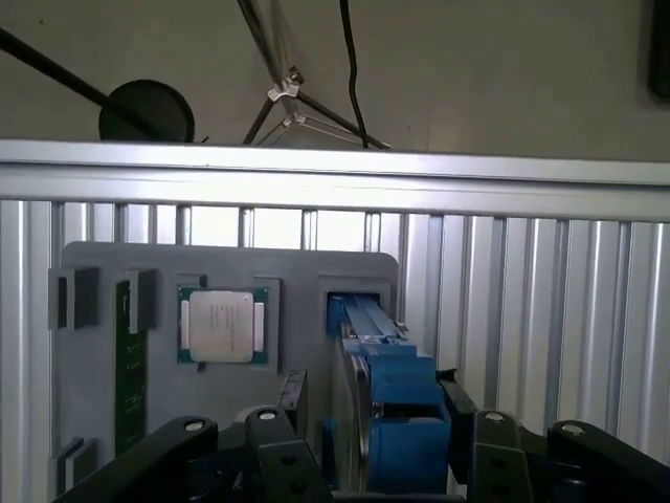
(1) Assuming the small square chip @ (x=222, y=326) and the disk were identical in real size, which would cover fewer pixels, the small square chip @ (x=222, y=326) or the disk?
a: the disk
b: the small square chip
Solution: b: the small square chip
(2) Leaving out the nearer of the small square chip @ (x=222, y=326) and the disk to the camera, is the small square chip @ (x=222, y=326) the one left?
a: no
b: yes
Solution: b: yes
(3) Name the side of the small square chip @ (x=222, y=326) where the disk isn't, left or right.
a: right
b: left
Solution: b: left
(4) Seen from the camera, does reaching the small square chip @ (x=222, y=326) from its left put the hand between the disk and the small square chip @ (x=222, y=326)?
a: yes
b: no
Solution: b: no
